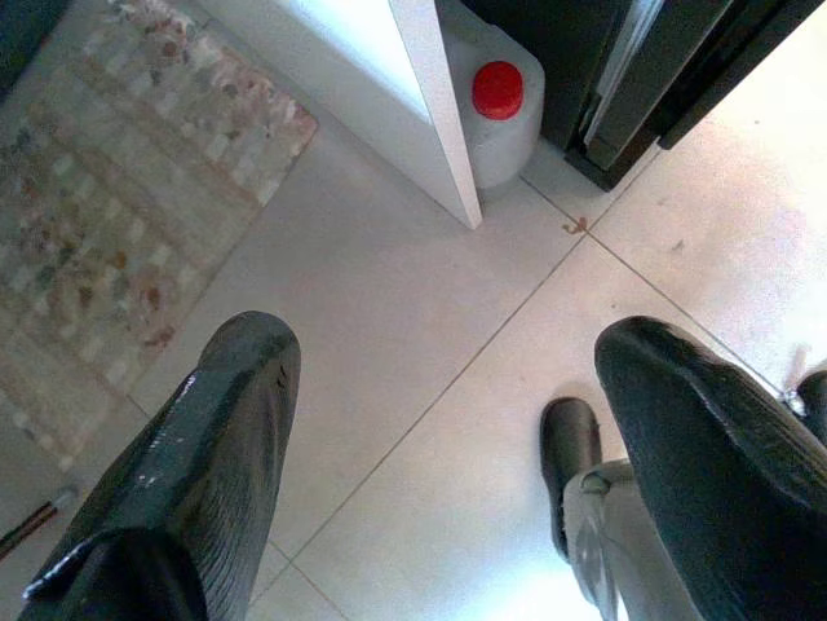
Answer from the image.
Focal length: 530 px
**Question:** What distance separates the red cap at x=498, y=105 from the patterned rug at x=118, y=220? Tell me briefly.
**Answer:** Just about 604 mm.

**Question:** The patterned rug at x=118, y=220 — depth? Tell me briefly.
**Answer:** 761 mm from the camera.

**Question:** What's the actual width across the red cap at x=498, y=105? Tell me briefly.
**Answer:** Close to 42 mm.

